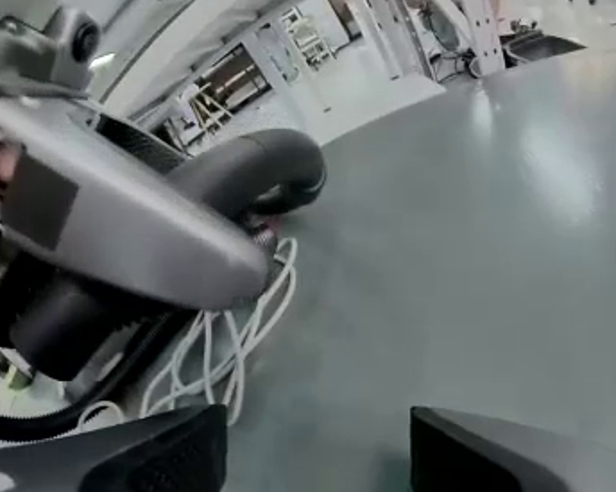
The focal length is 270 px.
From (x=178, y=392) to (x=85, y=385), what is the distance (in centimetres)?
22.4

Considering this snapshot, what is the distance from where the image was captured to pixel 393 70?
5.181 feet

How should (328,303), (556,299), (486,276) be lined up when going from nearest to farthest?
(556,299) → (486,276) → (328,303)

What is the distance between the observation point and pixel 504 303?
0.172m

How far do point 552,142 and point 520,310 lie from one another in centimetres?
22.3

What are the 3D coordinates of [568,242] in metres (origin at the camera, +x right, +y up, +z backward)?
(0.211, 0.008, -0.168)

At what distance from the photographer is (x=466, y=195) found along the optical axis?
0.259 metres

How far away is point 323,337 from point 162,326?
0.260 meters

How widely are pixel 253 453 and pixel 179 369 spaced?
0.546 ft

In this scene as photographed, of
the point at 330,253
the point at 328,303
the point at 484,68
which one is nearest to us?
the point at 328,303

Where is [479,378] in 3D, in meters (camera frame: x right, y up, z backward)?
(0.115, -0.087, -0.149)

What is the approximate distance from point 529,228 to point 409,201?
0.437ft

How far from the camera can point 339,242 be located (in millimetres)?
319

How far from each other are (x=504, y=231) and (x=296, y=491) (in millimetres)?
275

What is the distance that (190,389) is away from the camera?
0.265 metres

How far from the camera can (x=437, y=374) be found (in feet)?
0.546

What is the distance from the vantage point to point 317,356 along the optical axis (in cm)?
22.9

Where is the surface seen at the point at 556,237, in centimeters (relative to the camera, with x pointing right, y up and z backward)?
(20.5, 1.2, -17.7)

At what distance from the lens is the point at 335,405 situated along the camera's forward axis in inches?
7.49

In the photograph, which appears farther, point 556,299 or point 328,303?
point 328,303

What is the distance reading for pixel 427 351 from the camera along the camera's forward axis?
18.2cm

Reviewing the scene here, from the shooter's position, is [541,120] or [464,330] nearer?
[464,330]

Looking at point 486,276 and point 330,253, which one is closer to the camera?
point 486,276
